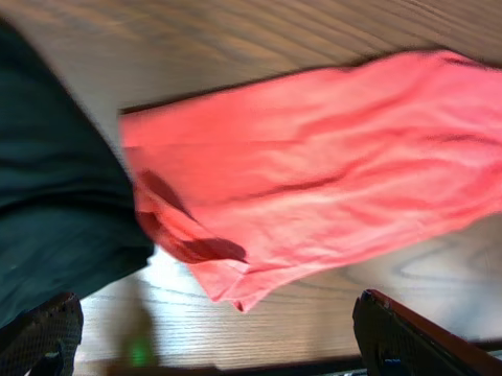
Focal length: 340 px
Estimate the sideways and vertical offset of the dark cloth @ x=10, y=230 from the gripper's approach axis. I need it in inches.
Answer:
Left by 7.2 in / down by 3.6 in.
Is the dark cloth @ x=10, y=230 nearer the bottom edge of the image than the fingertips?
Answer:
No.
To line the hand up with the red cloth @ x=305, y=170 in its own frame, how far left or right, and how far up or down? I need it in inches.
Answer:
Right by 3.8 in / down by 2.9 in.
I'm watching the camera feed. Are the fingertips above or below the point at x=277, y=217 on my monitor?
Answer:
Below.
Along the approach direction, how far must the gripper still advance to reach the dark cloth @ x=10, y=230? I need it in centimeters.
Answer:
18.0 cm.
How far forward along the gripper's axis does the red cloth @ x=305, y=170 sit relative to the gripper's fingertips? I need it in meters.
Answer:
0.273 m.
